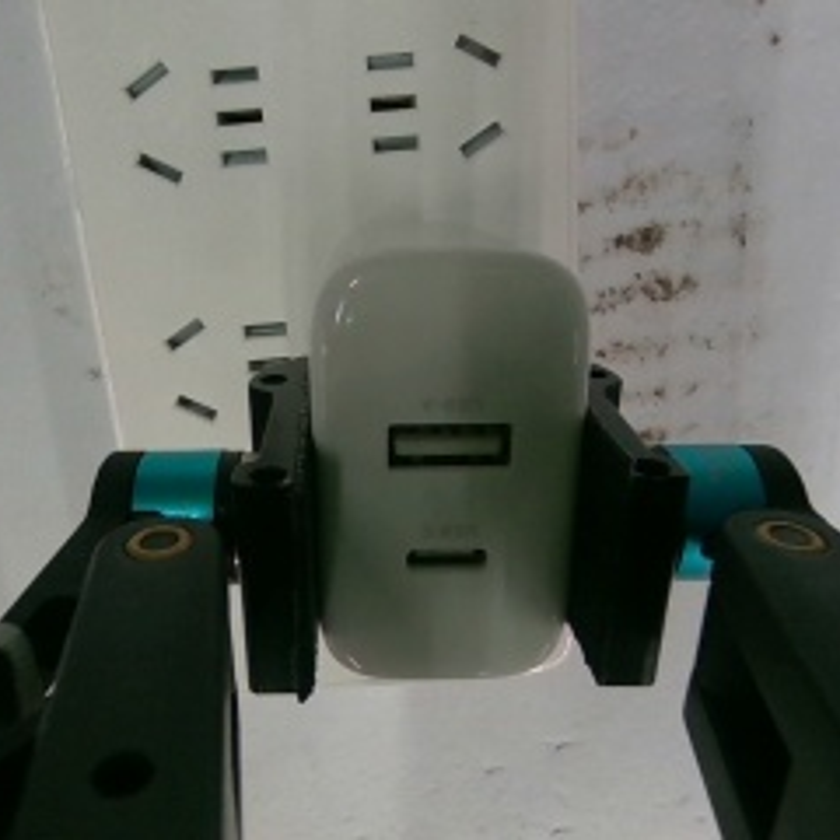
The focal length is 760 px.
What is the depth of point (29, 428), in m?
0.171
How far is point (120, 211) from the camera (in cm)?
13.0
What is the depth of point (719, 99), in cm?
15.1
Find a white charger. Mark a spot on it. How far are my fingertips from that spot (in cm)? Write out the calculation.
Where the fingertips would meet: pixel (412, 463), depth ≈ 11.2 cm
White charger: pixel (449, 323), depth ≈ 8.8 cm
Ahead = object depth - fingertip depth = 8.8 - 11.2 = -2.4 cm
Right of the fingertips ≈ 0.2 cm
Down from the fingertips ≈ -1.8 cm
Straight-line distance = sqrt(ahead^2 + right^2 + down^2) = sqrt((-2.4)^2 + 0.2^2 + (-1.8)^2) = 3.0 cm
